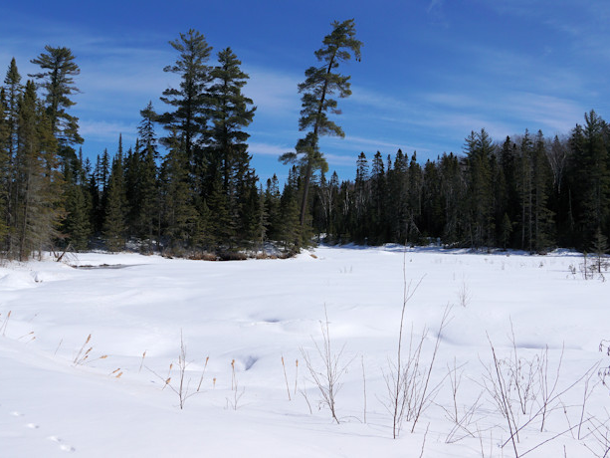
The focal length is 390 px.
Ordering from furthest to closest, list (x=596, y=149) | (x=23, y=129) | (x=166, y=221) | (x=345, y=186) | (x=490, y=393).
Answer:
1. (x=345, y=186)
2. (x=596, y=149)
3. (x=166, y=221)
4. (x=23, y=129)
5. (x=490, y=393)

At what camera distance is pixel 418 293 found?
7888mm

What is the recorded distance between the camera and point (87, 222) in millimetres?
30501

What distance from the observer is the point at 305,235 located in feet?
85.7

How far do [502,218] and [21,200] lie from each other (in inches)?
1656

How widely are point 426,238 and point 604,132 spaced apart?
967 inches

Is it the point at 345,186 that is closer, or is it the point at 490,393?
the point at 490,393

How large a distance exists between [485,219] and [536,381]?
133 feet

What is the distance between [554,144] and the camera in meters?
59.3

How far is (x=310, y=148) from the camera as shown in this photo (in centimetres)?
2315

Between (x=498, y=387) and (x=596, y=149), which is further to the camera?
(x=596, y=149)

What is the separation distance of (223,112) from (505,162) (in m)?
39.9

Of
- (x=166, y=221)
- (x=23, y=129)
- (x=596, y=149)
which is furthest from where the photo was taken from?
(x=596, y=149)

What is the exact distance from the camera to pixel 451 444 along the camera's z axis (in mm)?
2233

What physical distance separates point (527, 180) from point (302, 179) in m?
32.6

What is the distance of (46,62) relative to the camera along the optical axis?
30.1 meters

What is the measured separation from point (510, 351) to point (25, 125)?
78.7 feet

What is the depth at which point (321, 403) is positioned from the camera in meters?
3.23

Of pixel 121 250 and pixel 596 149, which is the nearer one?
pixel 121 250

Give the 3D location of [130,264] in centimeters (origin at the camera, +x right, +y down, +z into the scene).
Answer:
(-885, 179, 1987)

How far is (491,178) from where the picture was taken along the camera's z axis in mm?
43989

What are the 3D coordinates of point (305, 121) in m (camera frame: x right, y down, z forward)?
(0.00, -6.43, 23.39)

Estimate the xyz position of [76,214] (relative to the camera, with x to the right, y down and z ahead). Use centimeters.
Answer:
(-1739, -110, 2972)
